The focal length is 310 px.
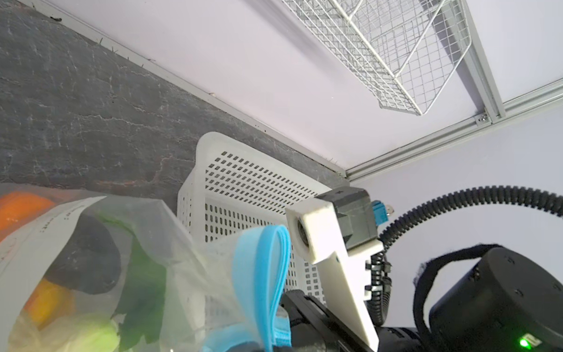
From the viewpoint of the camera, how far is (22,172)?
1.015 ft

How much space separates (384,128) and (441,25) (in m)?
0.318

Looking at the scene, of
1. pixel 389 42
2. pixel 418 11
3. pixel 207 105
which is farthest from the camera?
pixel 207 105

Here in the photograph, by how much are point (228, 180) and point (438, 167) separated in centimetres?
62.3

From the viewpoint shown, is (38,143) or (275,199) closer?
(38,143)

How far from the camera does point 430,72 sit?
63.1 cm

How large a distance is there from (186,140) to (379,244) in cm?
38.3

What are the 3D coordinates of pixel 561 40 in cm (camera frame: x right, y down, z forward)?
(50.8, -23.0, 61.1)

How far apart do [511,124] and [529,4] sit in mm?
323

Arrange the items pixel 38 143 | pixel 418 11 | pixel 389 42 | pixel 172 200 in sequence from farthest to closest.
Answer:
pixel 389 42, pixel 418 11, pixel 172 200, pixel 38 143

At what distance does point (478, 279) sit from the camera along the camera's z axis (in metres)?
0.187

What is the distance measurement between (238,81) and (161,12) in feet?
0.577

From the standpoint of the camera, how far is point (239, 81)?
59.3 cm

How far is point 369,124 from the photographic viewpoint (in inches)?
30.97

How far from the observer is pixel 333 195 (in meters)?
0.193

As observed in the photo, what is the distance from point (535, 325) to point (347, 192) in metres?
0.111

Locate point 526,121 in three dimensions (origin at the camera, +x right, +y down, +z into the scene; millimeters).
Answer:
(561, -116, 762)

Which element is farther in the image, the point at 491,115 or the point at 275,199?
the point at 491,115

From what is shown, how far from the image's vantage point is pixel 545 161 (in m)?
0.722

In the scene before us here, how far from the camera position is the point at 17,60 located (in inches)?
13.45

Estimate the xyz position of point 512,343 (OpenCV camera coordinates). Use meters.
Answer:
(0.121, 0.083, 0.170)

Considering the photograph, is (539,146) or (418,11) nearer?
(418,11)

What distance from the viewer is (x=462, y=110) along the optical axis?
787mm
